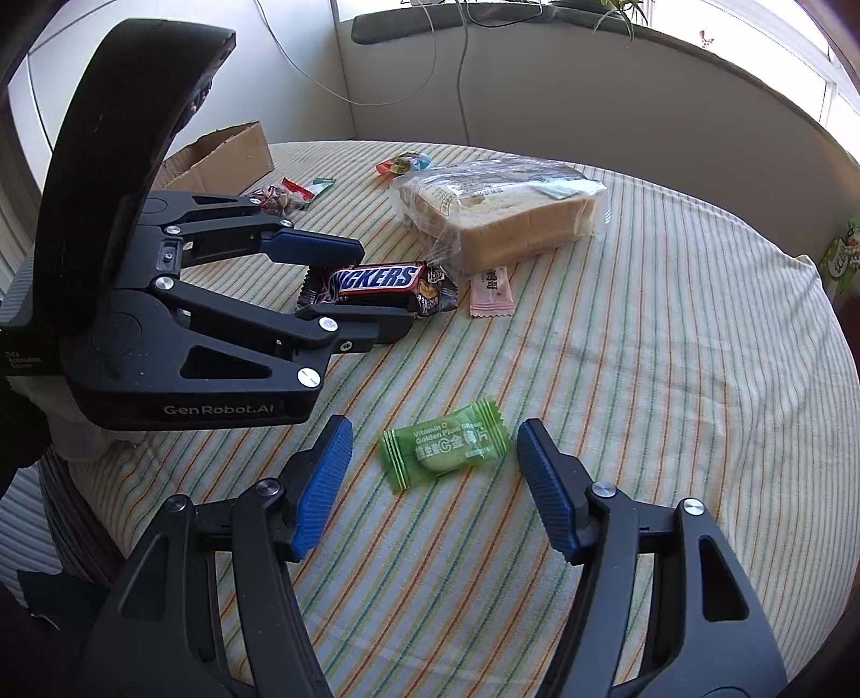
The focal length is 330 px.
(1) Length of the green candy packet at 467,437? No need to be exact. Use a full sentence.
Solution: The object referred to as the green candy packet at 467,437 is roughly 5 centimetres long.
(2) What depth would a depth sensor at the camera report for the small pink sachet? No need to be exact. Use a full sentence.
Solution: The scene depth at the small pink sachet is 17 centimetres.
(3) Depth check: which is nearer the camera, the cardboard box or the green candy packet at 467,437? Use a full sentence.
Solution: The cardboard box and the green candy packet at 467,437 differ in depth, and the closer of them is the green candy packet.
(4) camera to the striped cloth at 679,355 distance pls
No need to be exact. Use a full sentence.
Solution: Measured from the camera, the striped cloth at 679,355 is 13 centimetres away.
